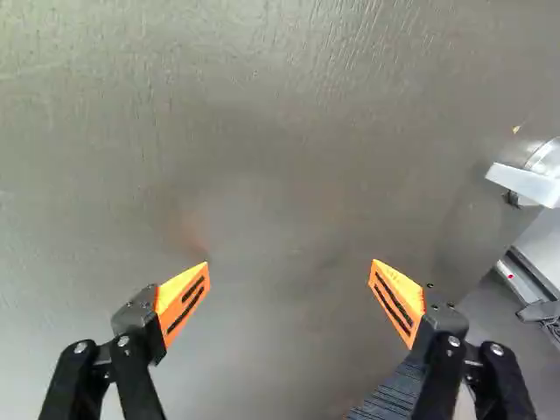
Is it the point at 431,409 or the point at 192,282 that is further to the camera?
the point at 192,282

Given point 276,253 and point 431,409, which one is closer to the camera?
point 431,409

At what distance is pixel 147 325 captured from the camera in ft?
0.352

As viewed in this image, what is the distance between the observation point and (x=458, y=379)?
0.284ft

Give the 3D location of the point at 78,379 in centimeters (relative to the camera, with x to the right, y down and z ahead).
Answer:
(-8.8, 6.8, 8.4)

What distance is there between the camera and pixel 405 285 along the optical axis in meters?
0.141

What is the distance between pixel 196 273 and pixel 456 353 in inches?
6.40

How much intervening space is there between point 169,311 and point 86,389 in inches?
1.80

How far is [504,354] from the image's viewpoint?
9.5 centimetres

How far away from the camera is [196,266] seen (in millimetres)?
161

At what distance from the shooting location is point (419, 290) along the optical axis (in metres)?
0.137

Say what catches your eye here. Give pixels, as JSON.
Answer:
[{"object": "silver door handle", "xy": [525, 184]}, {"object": "dark door", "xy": [262, 174]}]

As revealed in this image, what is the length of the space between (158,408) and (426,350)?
0.129 metres

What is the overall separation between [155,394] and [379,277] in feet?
0.508

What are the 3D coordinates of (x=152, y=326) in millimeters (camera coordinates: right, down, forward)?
(-72, 58, 111)

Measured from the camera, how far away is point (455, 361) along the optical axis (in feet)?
0.307

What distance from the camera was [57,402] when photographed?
75 millimetres
